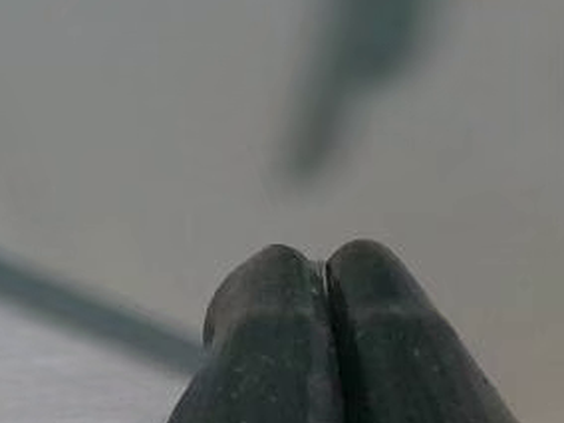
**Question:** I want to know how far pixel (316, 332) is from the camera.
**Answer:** About 7.6 cm.

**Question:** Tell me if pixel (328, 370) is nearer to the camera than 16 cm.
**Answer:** yes

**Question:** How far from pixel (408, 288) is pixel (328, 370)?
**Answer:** 1.8 cm or so.

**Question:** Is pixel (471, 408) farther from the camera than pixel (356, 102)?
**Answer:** no

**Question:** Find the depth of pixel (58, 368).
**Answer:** 12.7 cm or so.

